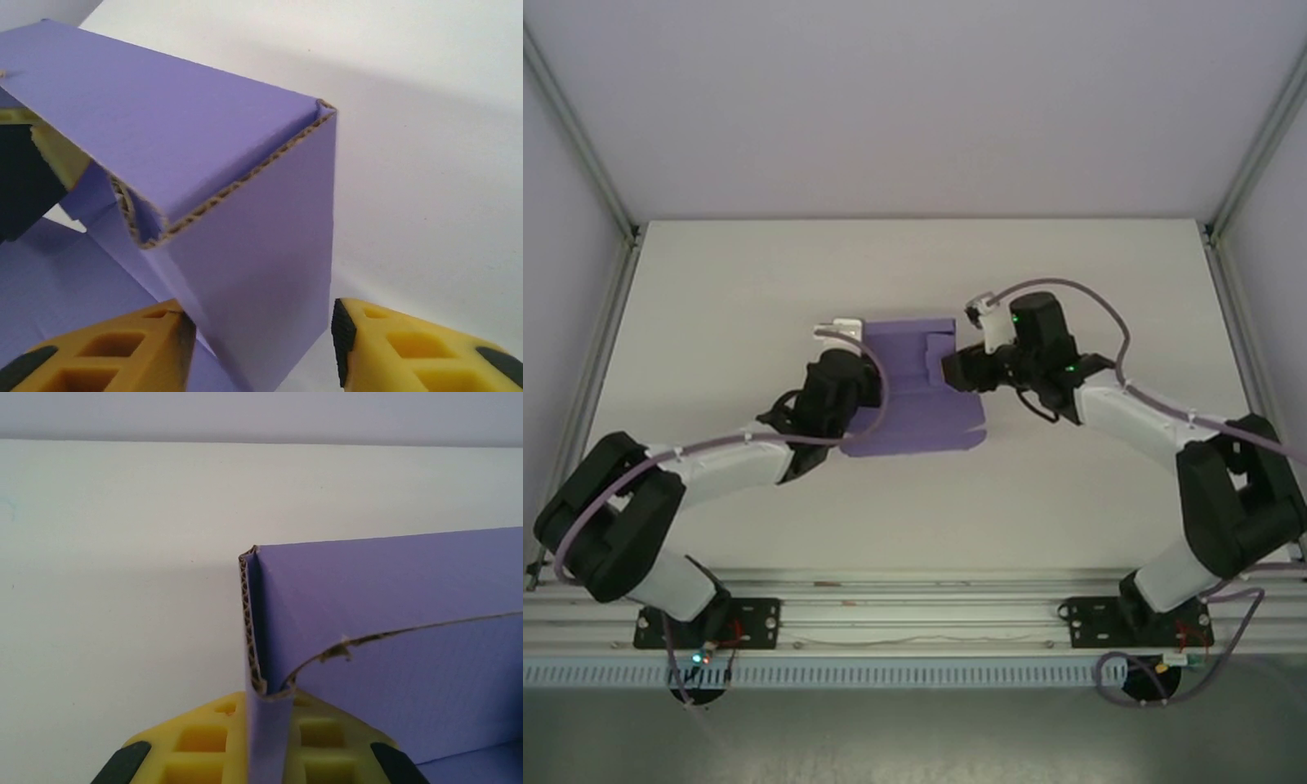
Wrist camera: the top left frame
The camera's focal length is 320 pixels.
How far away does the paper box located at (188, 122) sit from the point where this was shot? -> around 2.7in
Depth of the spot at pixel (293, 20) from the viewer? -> around 13.5in
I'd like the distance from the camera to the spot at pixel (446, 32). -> around 10.5in
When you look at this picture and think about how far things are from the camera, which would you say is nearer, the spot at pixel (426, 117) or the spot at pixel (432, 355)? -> the spot at pixel (432, 355)
